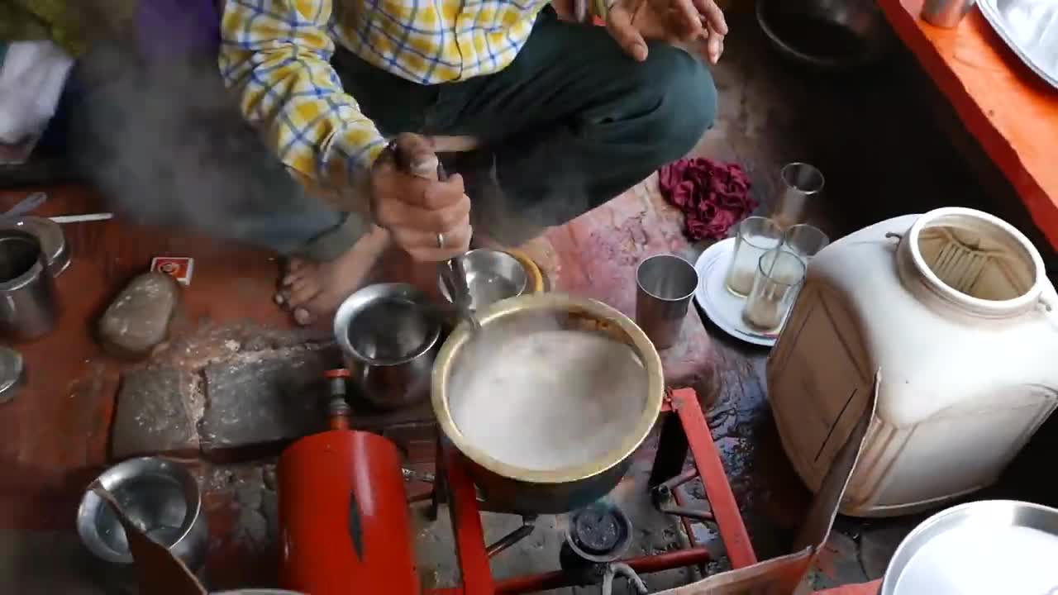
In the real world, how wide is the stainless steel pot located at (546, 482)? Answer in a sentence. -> The real-world width of the stainless steel pot located at (546, 482) is close to 0.21m.
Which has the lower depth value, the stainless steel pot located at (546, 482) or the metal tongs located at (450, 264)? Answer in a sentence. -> When the stainless steel pot located at (546, 482) and the metal tongs located at (450, 264) are compared by distance to the camera, the closer is the stainless steel pot.
